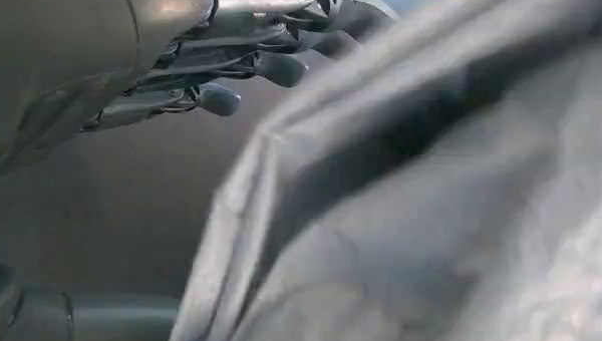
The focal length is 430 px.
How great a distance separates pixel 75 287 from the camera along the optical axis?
0.179m

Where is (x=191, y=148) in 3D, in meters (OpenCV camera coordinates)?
(-0.061, -0.012, 0.238)

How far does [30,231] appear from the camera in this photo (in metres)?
0.168

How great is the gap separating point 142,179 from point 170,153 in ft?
0.073

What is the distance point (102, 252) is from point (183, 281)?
0.155ft

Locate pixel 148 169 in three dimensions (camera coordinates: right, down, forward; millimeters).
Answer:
(-77, 0, 215)

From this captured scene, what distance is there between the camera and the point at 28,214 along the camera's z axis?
0.554 feet

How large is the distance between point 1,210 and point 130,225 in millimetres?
56

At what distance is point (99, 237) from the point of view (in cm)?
19.1

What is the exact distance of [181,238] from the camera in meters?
0.225

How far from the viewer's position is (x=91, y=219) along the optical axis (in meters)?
0.189

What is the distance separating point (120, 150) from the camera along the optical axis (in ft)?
0.672

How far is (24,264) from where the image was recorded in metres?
0.164

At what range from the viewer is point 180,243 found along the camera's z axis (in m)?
0.223

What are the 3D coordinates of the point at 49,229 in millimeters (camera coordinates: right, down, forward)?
(-106, 25, 174)
